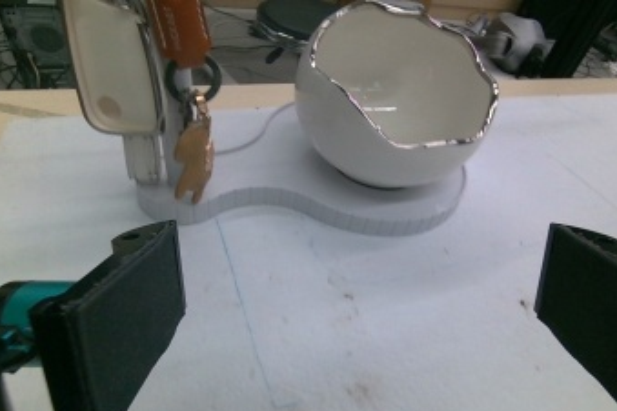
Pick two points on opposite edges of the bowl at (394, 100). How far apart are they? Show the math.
Physical size ≈ 12.5 cm
Edge pixels: (308, 40), (474, 151)
Apparent size = √((474 − 308)² + (151 − 40)²) = 200 px
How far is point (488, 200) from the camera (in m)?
0.323
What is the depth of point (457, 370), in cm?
21.0
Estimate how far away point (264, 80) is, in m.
1.774
